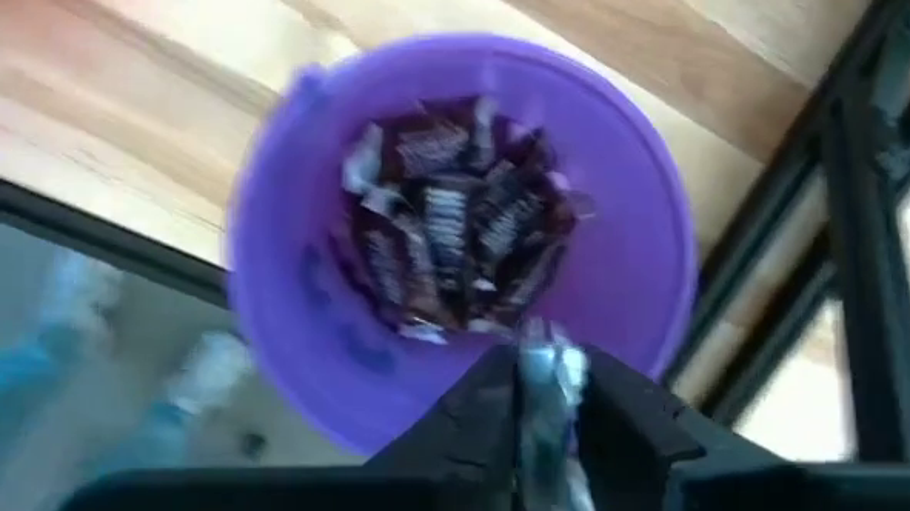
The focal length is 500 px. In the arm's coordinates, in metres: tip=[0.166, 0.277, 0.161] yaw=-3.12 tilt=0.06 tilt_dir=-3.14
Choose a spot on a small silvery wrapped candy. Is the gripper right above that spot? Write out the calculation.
Small silvery wrapped candy: pixel (548, 370)
Going straight down, the gripper lands at: (551, 362)
Gap right in the picture ≈ -0.004 m
Gap up in the picture ≈ 0.010 m
Picture right, in the arm's axes = (cos(yaw), sin(yaw)) = (cos(-3.12), sin(-3.12)) = (-1.000, -0.022)
Picture up, in the arm's axes = (-sin(yaw), cos(yaw)) = (0.022, -1.000)
Move = gap right * picture right + gap up * picture up = -0.004 * (-1.000, -0.022) + 0.010 * (0.022, -1.000) = (0.004, -0.010) m
New position = tip + move = (0.166, 0.277) + (0.004, -0.010) = (0.170, 0.267) m
Distance to move = sqrt(0.004^2 + (-0.010)^2) = 0.011 m
Lined up (within 0.02 m)? 0.011 < 0.02, so yes
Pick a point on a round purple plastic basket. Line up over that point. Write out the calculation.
Round purple plastic basket: pixel (293, 308)
Going straight down, the gripper lands at: (551, 362)
Gap right in the picture ≈ -0.082 m
Gap up in the picture ≈ -0.019 m, after correcting for the viewing angle (in raw pixels, the point is above the landing spot)
Picture right, in the arm's axes = (cos(yaw), sin(yaw)) = (cos(-3.12), sin(-3.12)) = (-1.000, -0.022)
Picture up, in the arm's axes = (-sin(yaw), cos(yaw)) = (0.022, -1.000)
Move = gap right * picture right + gap up * picture up = -0.082 * (-1.000, -0.022) + (-0.019) * (0.022, -1.000) = (0.082, 0.021) m
New position = tip + move = (0.166, 0.277) + (0.082, 0.021) = (0.248, 0.298) m
Distance to move = sqrt(0.082^2 + 0.021^2) = 0.085 m
Lined up to begin with (within 0.02 m)? 0.085 >= 0.02, so no
